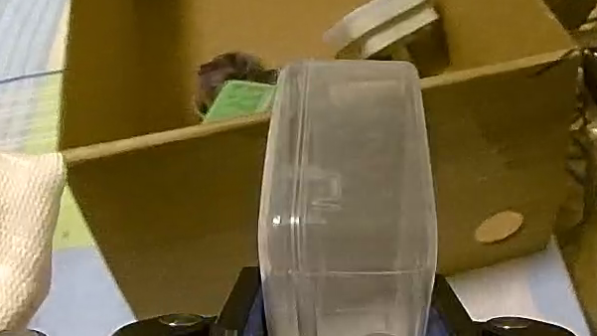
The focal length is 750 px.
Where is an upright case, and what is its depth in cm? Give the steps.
Pixel: (350, 250)
Edges: (258, 257), (436, 257)
Apparent size = 436 − 258 = 178 px
Actual size ≈ 2.7 cm
Depth = focal length × actual size / apparent size = 750 × 2.7 / 178 = 11.4 cm
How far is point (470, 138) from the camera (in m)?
0.31
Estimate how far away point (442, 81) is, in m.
0.29
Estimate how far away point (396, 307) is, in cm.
11.4
